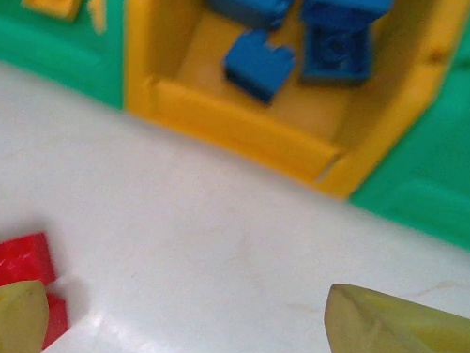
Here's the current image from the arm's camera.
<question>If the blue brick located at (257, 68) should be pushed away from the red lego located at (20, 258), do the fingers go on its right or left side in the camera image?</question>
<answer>Left.</answer>
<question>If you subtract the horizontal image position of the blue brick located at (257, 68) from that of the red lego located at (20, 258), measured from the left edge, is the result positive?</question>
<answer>No.</answer>
